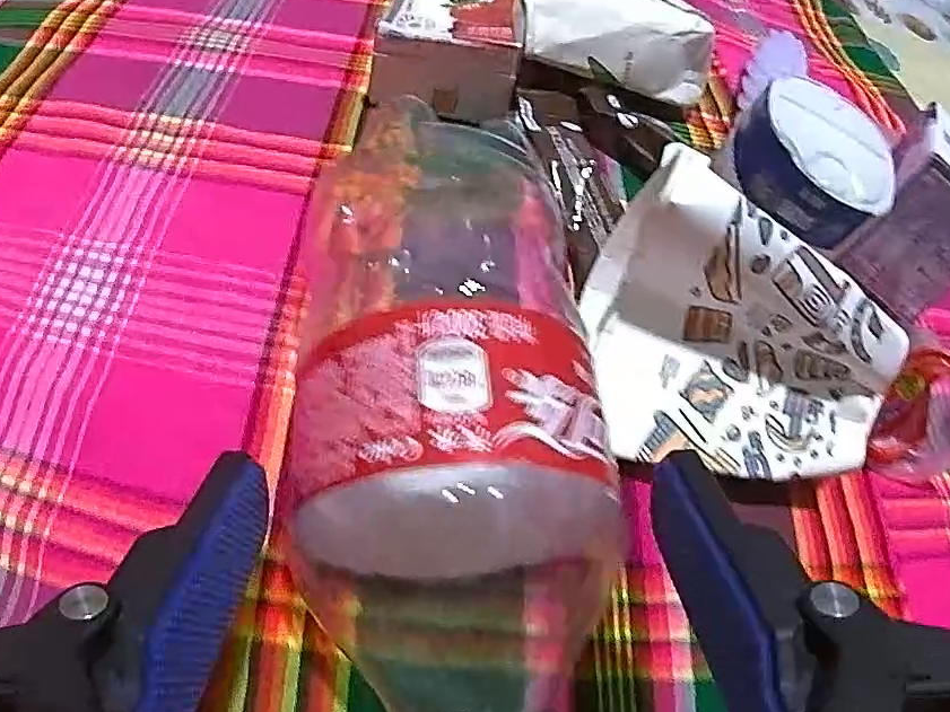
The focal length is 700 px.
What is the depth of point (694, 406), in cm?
17.0
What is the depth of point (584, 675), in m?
0.130
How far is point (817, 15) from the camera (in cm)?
41.8
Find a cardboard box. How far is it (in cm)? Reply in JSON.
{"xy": [450, 29], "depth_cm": 23.4}
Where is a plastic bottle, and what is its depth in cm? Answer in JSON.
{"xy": [450, 509], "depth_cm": 9.4}
